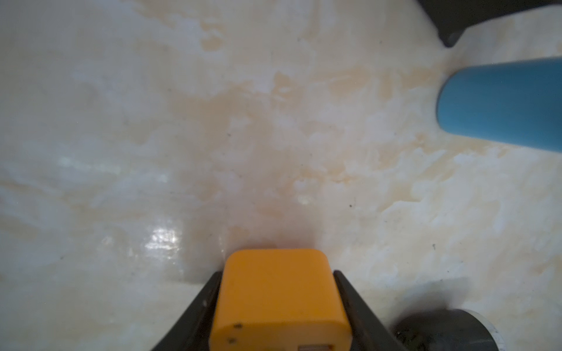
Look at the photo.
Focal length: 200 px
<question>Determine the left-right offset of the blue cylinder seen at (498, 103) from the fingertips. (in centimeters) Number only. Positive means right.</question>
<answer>+8.2</answer>
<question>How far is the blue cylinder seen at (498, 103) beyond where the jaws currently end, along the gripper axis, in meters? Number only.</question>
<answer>0.014</answer>
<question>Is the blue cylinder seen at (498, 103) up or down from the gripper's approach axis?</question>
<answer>up</answer>
